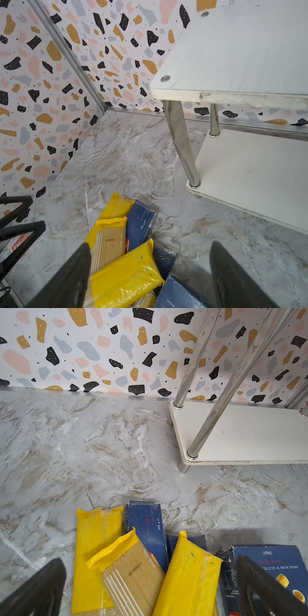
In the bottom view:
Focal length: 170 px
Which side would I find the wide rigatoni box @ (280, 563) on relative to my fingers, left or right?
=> right
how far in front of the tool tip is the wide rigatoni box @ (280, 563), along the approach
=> around 13.9 cm
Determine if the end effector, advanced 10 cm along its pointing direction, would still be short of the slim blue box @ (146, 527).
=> yes
